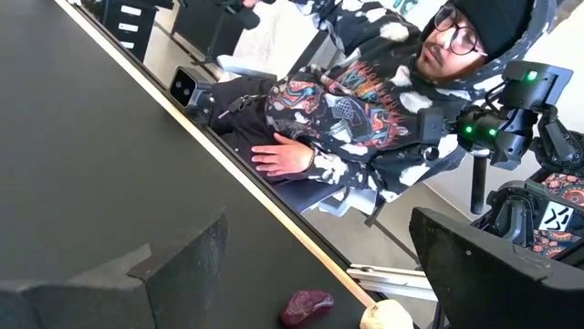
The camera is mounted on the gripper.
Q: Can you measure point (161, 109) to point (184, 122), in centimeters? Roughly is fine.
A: About 3 cm, straight-line.
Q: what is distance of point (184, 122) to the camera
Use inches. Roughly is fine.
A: 16 in from the camera.
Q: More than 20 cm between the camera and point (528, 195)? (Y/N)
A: Y.
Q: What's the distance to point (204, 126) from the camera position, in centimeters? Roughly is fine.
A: Somewhere near 41 cm.
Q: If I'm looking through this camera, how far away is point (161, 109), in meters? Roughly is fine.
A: Depth: 0.39 m.
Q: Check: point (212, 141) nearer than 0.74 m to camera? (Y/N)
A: Y.
